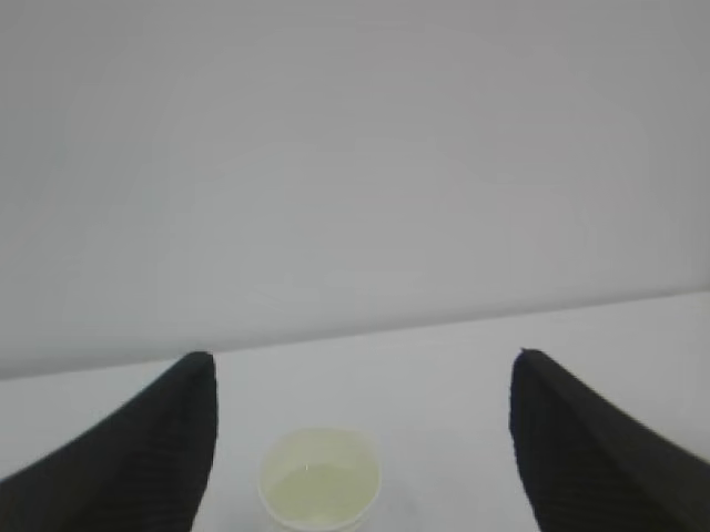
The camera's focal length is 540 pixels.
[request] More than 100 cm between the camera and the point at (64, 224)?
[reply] No.
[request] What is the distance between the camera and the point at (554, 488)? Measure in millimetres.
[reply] 98 mm.
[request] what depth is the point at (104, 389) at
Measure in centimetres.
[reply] 47.2 cm.
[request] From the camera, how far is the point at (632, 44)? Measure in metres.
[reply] 0.517 m.
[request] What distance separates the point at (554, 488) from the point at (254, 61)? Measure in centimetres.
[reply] 38.3 cm.
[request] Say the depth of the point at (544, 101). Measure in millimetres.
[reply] 507 mm.
